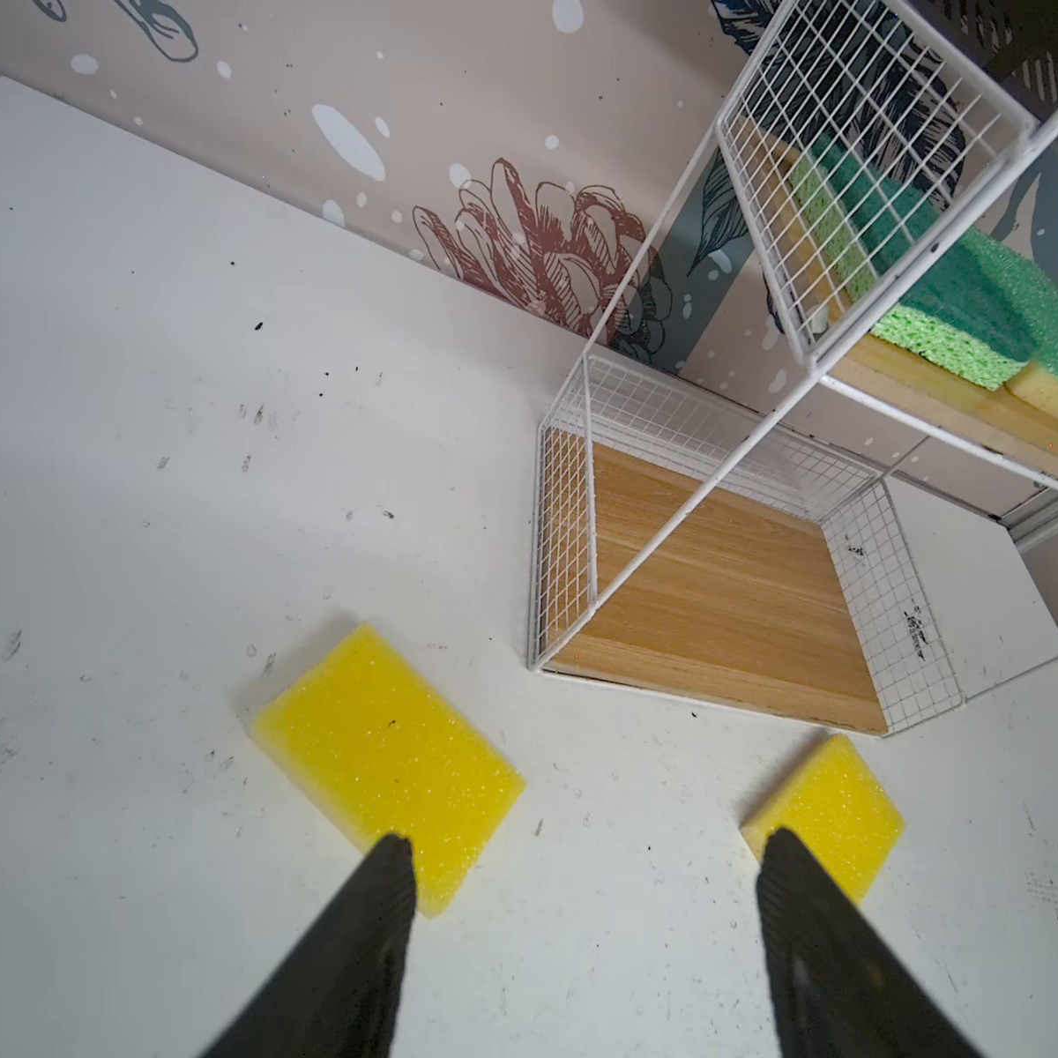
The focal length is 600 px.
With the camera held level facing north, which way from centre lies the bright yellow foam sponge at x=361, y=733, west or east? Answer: west
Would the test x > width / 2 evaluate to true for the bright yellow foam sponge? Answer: no
